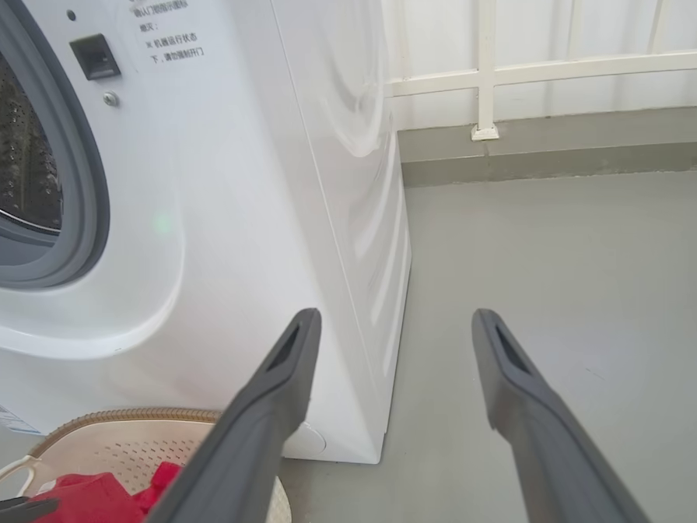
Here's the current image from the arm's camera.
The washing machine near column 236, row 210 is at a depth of 0.260 meters.
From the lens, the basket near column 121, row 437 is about 0.472 meters away.
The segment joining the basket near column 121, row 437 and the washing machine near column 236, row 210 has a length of 0.387 meters.
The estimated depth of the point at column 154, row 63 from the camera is 0.214 meters.
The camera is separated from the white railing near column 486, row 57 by 0.996 meters.
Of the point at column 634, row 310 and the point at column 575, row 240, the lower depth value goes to the point at column 634, row 310.
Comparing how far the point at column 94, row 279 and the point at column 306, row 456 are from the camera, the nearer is the point at column 94, row 279.
